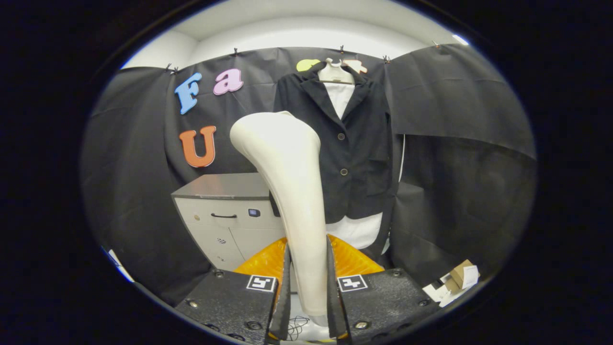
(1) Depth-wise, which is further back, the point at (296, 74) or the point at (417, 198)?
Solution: The point at (417, 198).
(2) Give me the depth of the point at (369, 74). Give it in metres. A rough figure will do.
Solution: 0.85 m.
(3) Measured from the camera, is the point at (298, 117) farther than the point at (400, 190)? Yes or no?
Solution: No.
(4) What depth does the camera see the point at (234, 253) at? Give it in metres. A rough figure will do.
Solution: 0.54 m.
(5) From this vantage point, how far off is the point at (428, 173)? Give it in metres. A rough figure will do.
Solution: 0.75 m.
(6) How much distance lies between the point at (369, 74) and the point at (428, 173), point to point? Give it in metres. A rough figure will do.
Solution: 0.92 m.
